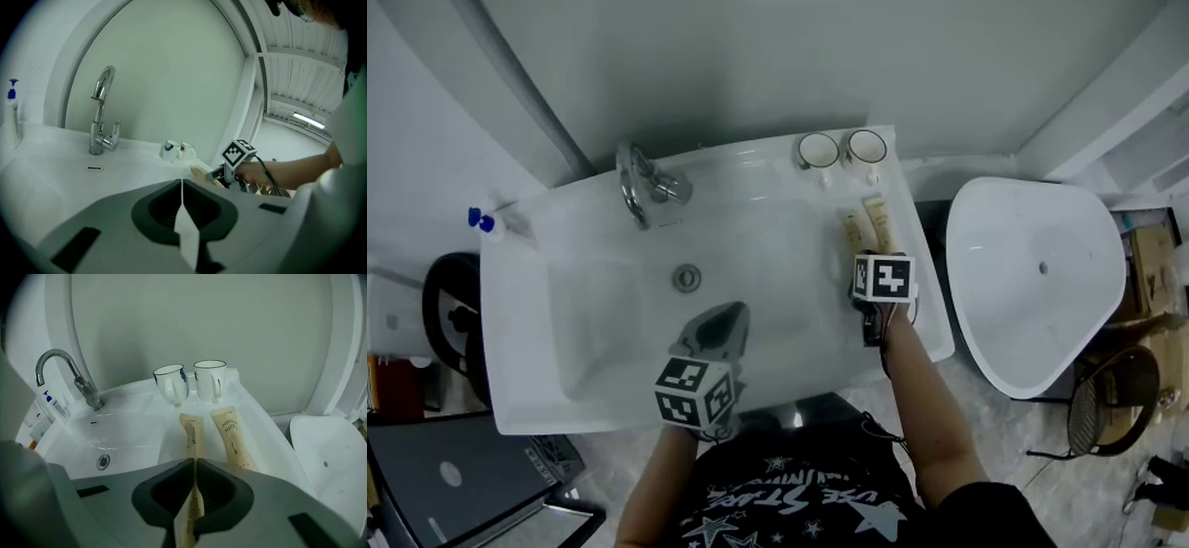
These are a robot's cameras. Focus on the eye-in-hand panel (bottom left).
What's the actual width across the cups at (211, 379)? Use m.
0.062 m
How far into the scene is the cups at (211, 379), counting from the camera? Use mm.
202 mm
